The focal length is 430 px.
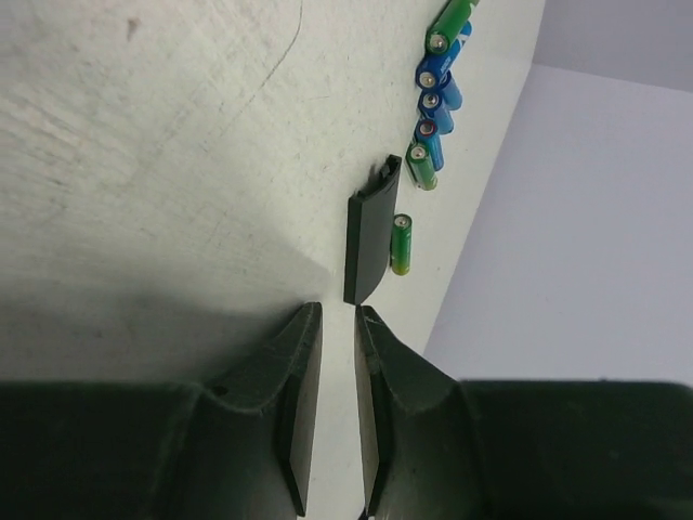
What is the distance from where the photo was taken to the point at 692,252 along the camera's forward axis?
0.57m

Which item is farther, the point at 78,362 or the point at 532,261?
the point at 532,261

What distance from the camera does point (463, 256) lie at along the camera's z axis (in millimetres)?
649

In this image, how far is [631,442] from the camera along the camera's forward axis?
0.03 m

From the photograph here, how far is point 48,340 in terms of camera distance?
6.1 centimetres

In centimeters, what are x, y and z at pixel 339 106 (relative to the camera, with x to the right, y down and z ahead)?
(-0.1, -4.3, 12.0)

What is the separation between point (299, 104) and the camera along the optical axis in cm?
10.1

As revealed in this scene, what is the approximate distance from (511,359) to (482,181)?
0.25 metres

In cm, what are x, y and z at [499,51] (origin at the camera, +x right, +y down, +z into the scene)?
(12.6, -16.8, 34.2)

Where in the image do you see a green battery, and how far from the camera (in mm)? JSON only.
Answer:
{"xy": [401, 244], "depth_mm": 217}

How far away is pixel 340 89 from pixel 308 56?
21mm

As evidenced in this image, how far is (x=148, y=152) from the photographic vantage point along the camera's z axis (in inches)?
2.60

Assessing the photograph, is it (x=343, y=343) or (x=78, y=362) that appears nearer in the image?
(x=78, y=362)

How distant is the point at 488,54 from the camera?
0.991ft

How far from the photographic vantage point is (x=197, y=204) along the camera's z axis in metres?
0.08

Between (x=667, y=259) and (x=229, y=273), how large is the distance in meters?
0.67

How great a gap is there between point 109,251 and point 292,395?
4.0cm

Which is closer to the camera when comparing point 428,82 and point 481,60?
point 428,82
